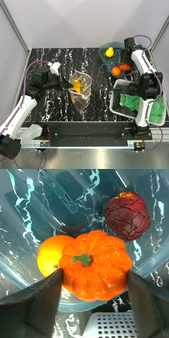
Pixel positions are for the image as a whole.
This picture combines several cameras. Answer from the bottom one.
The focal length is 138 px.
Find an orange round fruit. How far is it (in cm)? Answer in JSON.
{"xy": [48, 253], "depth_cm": 19.7}
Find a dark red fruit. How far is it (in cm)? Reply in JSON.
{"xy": [127, 214], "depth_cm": 17.1}
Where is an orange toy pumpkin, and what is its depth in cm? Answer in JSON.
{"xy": [95, 264], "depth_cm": 13.4}
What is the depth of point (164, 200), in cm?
23.7
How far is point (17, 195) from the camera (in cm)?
23.0
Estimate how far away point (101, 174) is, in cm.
22.2
